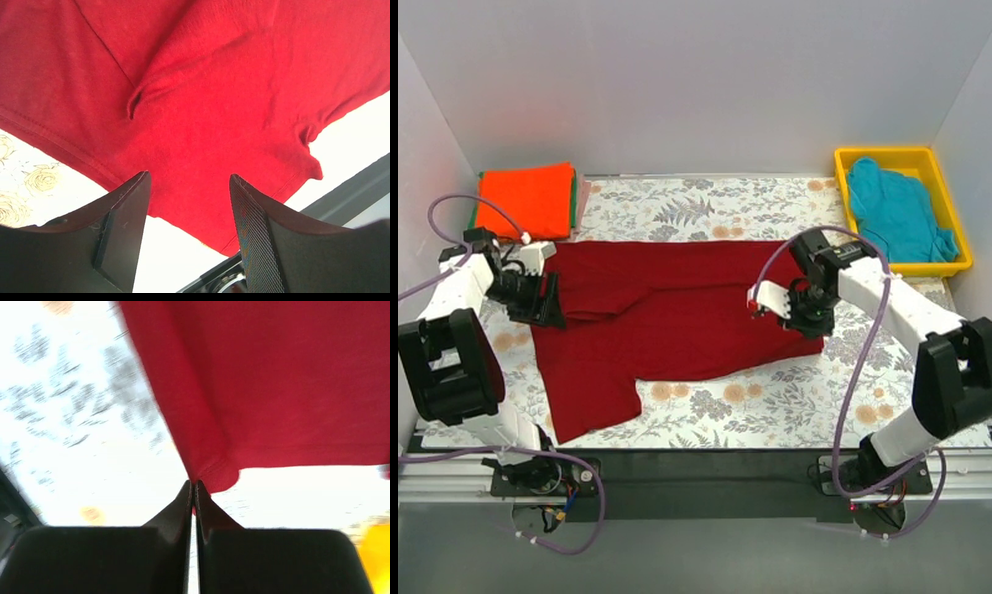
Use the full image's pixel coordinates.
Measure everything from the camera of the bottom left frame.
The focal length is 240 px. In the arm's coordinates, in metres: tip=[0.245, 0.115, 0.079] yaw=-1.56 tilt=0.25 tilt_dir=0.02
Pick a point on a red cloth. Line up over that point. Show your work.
Red cloth: pixel (274, 380)
Going straight down, the gripper lands at: (193, 427)
Offset right in the picture ≈ 0.060 m
Offset up in the picture ≈ 0.040 m
Picture right, in the arm's axes = (cos(yaw), sin(yaw)) = (cos(-1.56), sin(-1.56)) = (0.011, -1.000)
Picture up, in the arm's axes = (-sin(yaw), cos(yaw)) = (1.000, 0.011)
Move = offset right × picture right + offset up × picture up = 0.060 × (0.011, -1.000) + 0.040 × (1.000, 0.011) = (0.041, -0.060) m
Target = tip + move = (0.245, 0.115) + (0.041, -0.060) = (0.286, 0.055) m
Distance to move = √(0.041² + (-0.060)²) = 0.073 m
Lined up before moving (within 0.02 m)? 0.073 ≥ 0.02, so no
